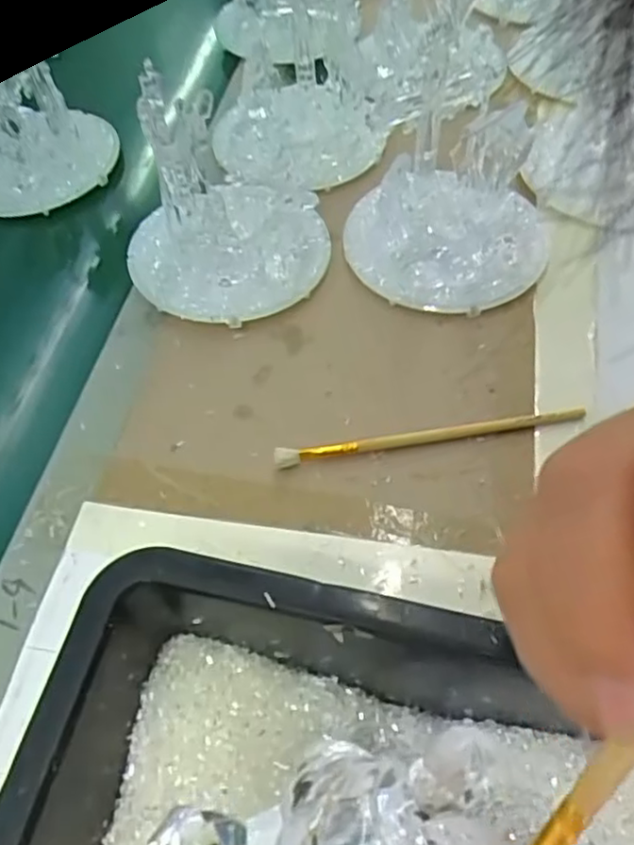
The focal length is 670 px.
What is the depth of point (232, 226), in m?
0.345
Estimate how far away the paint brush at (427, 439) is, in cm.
35.4
